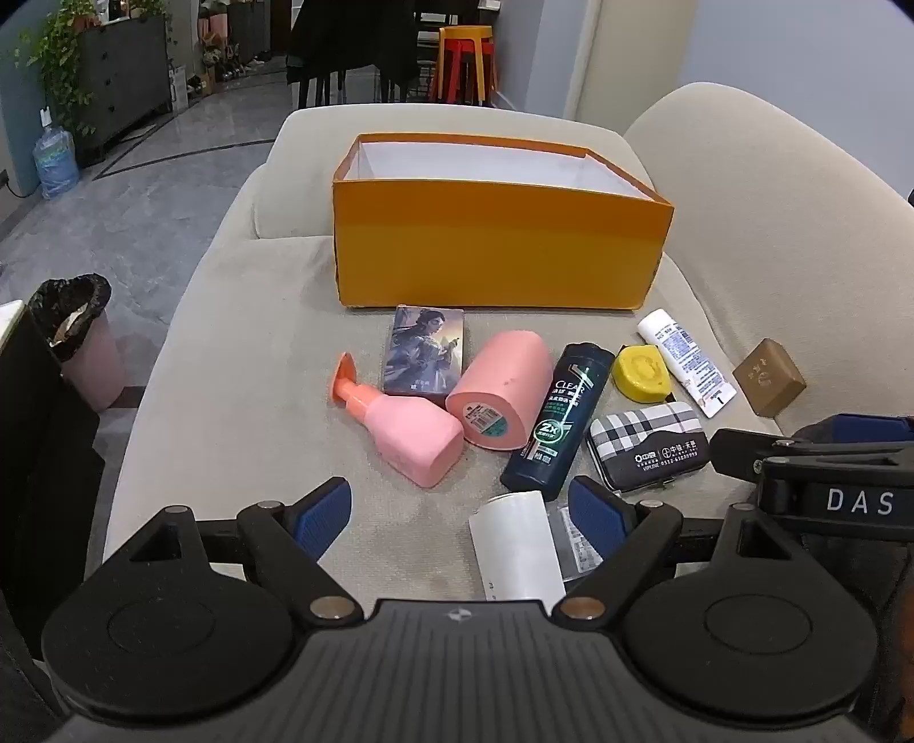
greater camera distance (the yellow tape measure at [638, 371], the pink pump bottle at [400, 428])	yellow tape measure
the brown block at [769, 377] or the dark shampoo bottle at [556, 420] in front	dark shampoo bottle
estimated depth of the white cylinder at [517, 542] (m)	0.21
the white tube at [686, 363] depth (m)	0.34
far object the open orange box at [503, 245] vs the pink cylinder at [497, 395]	open orange box
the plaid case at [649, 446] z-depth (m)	0.28
